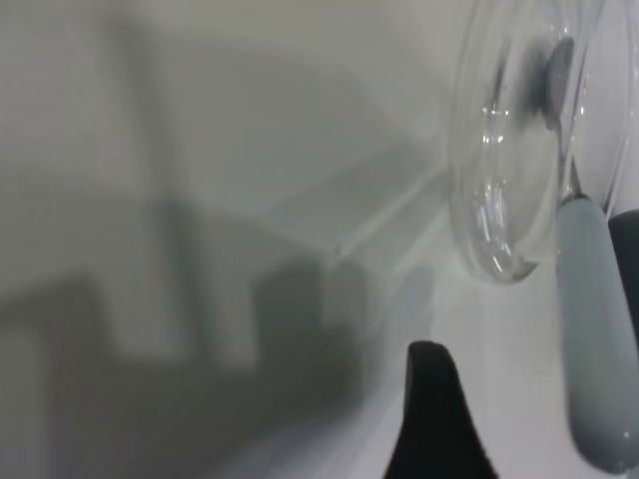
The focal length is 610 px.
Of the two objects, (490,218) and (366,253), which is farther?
(490,218)

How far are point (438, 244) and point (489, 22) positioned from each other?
6.1cm

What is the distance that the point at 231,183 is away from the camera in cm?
9.6

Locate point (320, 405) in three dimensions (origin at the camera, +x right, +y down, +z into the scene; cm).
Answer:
(-0.1, 3.4, 13.2)

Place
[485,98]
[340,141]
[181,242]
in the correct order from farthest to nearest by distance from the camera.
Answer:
[485,98] > [340,141] > [181,242]

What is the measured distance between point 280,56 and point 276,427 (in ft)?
0.228

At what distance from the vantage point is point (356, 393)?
14.4cm

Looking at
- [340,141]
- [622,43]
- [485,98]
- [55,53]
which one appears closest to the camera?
[55,53]

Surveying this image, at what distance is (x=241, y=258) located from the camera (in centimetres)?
10.1

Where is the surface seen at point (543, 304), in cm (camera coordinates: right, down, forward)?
(9.2, 2.5, 26.2)

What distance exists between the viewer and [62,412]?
0.265 ft

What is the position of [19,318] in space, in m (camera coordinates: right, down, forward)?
(-0.036, 0.009, 0.073)

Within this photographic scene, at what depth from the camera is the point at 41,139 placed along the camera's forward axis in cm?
7.0

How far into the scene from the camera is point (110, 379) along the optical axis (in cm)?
8.5

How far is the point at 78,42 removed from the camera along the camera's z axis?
7.2 centimetres

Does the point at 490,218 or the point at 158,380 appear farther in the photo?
the point at 490,218

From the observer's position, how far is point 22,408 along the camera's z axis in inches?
2.93

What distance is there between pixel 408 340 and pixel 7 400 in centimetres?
10.7

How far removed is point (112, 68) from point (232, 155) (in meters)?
0.024

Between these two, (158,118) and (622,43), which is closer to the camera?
(158,118)

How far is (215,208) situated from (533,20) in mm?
141

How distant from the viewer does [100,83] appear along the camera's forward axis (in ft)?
0.247

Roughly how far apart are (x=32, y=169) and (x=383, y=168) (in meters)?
0.079
